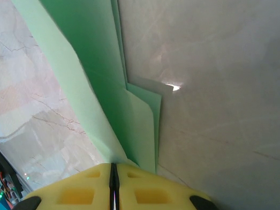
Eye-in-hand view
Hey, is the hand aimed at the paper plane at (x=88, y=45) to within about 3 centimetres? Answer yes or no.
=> no
